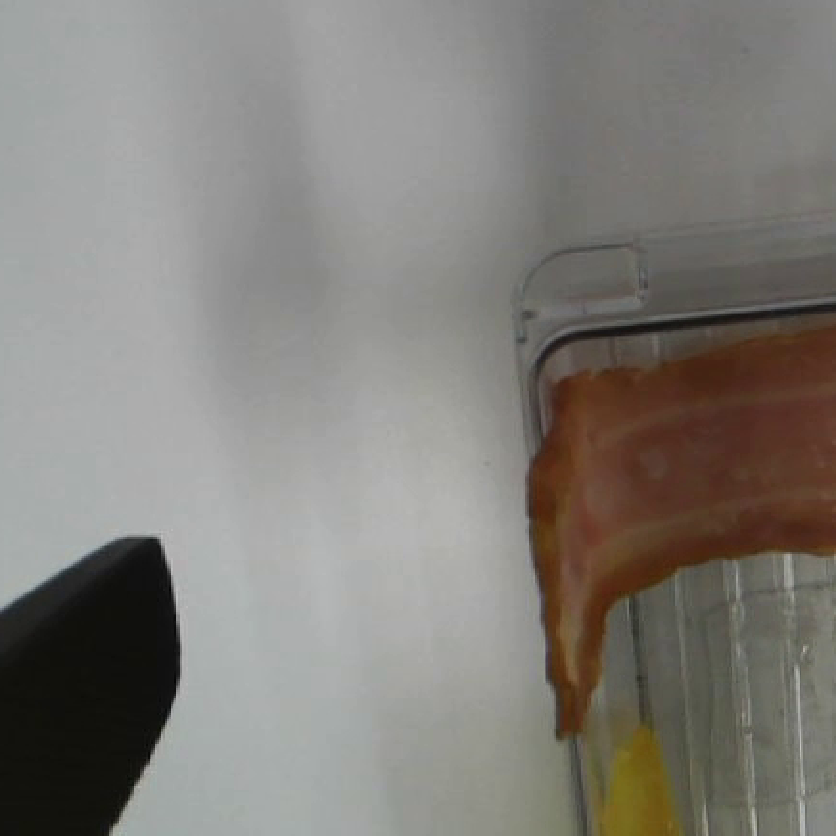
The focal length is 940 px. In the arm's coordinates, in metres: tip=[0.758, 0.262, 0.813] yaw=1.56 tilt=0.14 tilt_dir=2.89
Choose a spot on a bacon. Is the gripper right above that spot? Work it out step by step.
Bacon: pixel (739, 470)
Going straight down, the gripper lands at: (548, 569)
Error right in the picture ≈ 0.042 m
Error up in the picture ≈ -0.011 m (as if seen from straight overhead; perspective puts the point's pixel above the landing spot)
Picture right, in the arm's axes = (cos(yaw), sin(yaw)) = (cos(1.56), sin(1.56)) = (0.011, 1.000)
Picture up, in the arm's axes = (-sin(yaw), cos(yaw)) = (-1.000, 0.011)
Move = error right · picture right + error up · picture up = 0.042 · (0.011, 1.000) + (-0.011) · (-1.000, 0.011) = (0.011, 0.042) m
New position = tip + move = (0.758, 0.262) + (0.011, 0.042) = (0.769, 0.304) m
Length of the move = √(0.011² + 0.042²) = 0.043 m
Lined up (within 0.02 m)? 0.043 ≥ 0.02, so no
